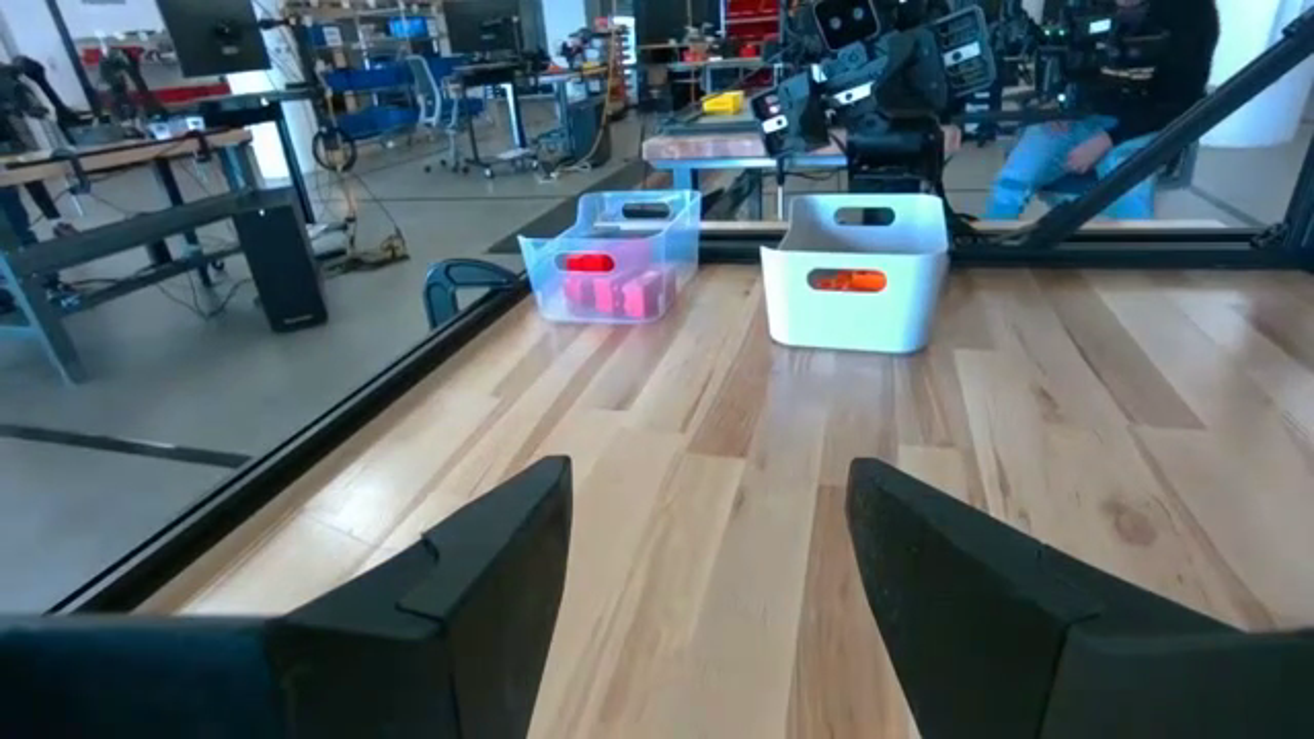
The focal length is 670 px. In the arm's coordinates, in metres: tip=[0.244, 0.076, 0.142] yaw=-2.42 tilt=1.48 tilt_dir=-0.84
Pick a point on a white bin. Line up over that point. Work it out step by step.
White bin: pixel (851, 274)
Where the gripper would land: below the picture
Offset right in the picture ≈ 0.123 m
Offset up in the picture ≈ 0.391 m
Picture right, in the arm's axes = (cos(yaw), sin(yaw)) = (cos(-2.42), sin(-2.42)) = (-0.751, -0.661)
Picture up, in the arm's axes = (-sin(yaw), cos(yaw)) = (0.661, -0.751)
Move = offset right × picture right + offset up × picture up = 0.123 × (-0.751, -0.661) + 0.391 × (0.661, -0.751) = (0.166, -0.375) m
Goal = tip + move = (0.244, 0.076) + (0.166, -0.375) = (0.410, -0.299) m
Distance to move = √(0.166² + (-0.375)²) = 0.410 m
Lined up already (within 0.02 m)? 0.410 ≥ 0.02, so no
